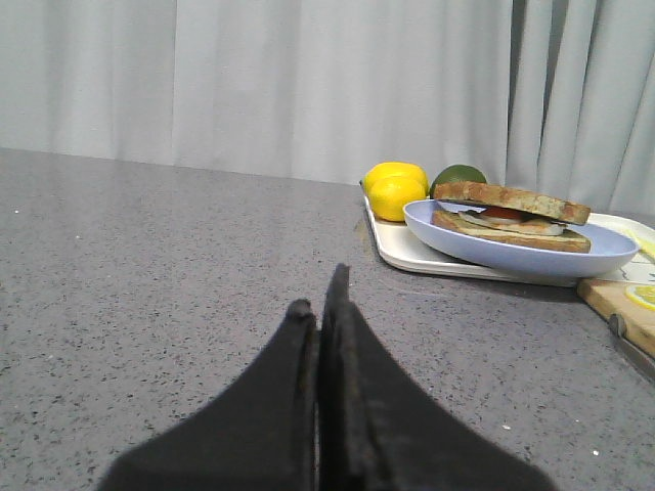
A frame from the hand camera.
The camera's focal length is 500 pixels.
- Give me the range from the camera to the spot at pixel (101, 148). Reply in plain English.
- From the lens, the spot at pixel (101, 148) is about 774 millimetres away.
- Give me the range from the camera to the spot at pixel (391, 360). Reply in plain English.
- From the lens, the spot at pixel (391, 360) is about 86 millimetres away.
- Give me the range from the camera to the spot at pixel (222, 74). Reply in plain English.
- From the lens, the spot at pixel (222, 74) is about 738 millimetres away.
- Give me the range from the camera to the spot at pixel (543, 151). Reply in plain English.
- From the lens, the spot at pixel (543, 151) is about 793 millimetres away.
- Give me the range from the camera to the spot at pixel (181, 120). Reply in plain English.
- From the lens, the spot at pixel (181, 120) is about 759 millimetres away.
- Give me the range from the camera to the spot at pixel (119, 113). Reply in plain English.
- From the lens, the spot at pixel (119, 113) is about 754 millimetres away.
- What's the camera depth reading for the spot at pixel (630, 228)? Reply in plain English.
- The spot at pixel (630, 228) has a depth from the camera of 684 millimetres.
